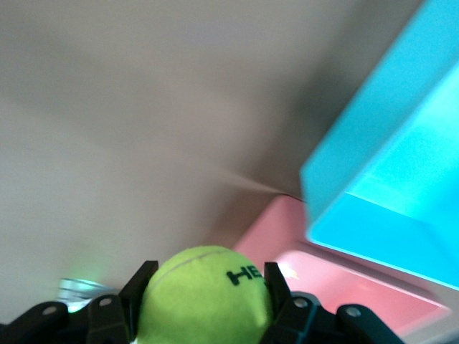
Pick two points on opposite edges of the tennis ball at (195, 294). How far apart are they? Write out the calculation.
Actual span ≈ 5.8 cm
Edge pixels: (143, 294), (269, 294)
Apparent span = 269 - 143 = 126 px
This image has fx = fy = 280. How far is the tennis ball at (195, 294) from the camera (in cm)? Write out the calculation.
Depth = focal length × actual span / apparent span = 280 × 5.8 / 126 = 12.9 cm
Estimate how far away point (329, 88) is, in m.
0.283
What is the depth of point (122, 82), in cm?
26.4
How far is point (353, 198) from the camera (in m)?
0.354
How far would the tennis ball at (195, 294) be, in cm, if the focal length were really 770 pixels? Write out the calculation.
Depth = focal length × actual span / apparent span = 770 × 5.8 / 126 = 35.4 cm
